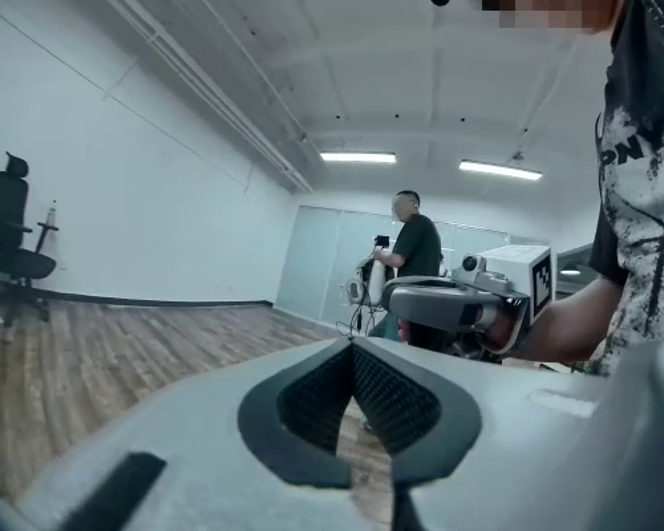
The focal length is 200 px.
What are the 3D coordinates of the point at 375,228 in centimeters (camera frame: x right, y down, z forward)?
(83.2, -70.0, 375.9)

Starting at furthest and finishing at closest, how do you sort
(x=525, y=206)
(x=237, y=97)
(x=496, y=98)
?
(x=525, y=206) > (x=237, y=97) > (x=496, y=98)

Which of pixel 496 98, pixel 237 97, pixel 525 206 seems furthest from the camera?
pixel 525 206

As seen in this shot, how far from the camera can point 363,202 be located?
3.89m

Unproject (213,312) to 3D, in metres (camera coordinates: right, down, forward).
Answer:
(-1.806, 0.746, 2.848)

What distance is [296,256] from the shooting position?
4.25 metres

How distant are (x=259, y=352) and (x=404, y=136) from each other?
3.75 meters

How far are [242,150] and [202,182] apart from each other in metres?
0.96

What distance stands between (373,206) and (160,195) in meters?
3.53

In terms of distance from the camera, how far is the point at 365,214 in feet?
12.60

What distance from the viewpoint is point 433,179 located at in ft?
11.32

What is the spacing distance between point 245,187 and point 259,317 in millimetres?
2270

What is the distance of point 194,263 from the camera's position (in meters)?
2.71

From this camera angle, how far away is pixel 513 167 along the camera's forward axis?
191.1 centimetres

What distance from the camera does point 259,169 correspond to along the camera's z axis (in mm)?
3446

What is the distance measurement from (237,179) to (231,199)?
357 millimetres

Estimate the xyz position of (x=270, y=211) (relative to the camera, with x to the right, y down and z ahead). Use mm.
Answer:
(-1271, -1081, 3926)

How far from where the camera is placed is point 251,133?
8.247 feet

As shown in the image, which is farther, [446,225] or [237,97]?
[446,225]

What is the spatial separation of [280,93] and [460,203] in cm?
381.8

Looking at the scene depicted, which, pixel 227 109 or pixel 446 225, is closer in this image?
pixel 227 109

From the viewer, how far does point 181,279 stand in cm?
256.2

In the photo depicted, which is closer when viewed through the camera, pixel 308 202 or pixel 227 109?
pixel 227 109
